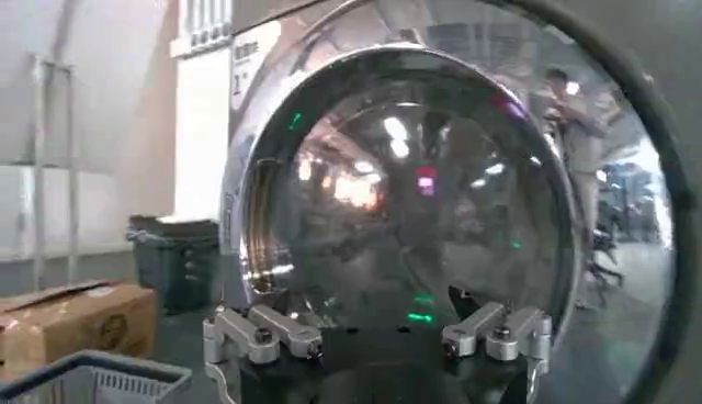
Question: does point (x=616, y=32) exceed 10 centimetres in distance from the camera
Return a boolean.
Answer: True

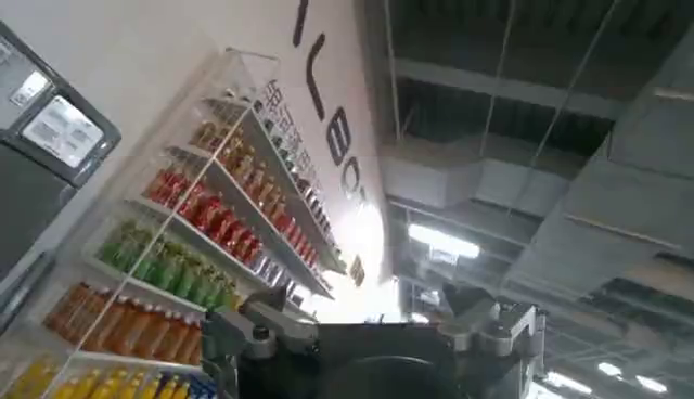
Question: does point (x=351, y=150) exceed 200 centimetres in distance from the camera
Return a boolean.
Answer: True

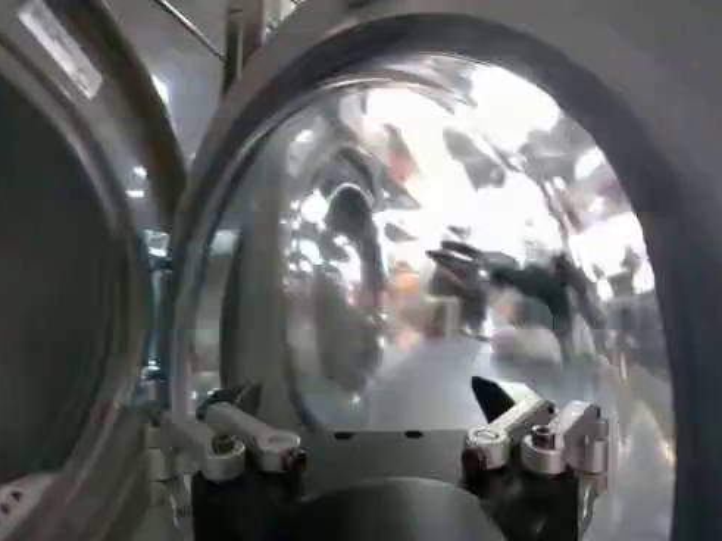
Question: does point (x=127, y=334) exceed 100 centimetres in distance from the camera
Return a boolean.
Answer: False

